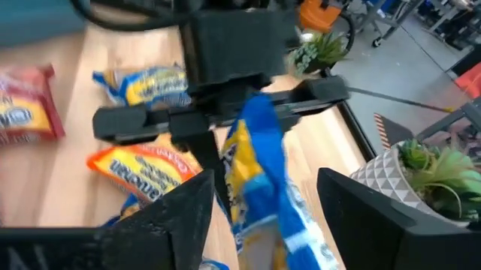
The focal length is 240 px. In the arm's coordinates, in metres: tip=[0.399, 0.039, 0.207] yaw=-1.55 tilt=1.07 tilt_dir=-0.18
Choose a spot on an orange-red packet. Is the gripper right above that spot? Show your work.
Orange-red packet: pixel (31, 124)
Spot straight below the gripper: (185, 267)
Gap right in the picture: about -0.194 m
Gap up in the picture: about 0.121 m
Picture right, in the arm's axes = (cos(yaw), sin(yaw)) = (cos(-1.55), sin(-1.55)) = (0.021, -1.000)
Picture up, in the arm's axes = (-sin(yaw), cos(yaw)) = (1.000, 0.021)
Move = gap right * picture right + gap up * picture up = -0.194 * (0.021, -1.000) + 0.121 * (1.000, 0.021) = (0.117, 0.197) m
New position = tip + move = (0.399, 0.039) + (0.117, 0.197) = (0.516, 0.236) m
Distance to move = sqrt(0.117^2 + 0.197^2) = 0.229 m
Lined up (within 0.02 m)? 0.229 >= 0.02, so no
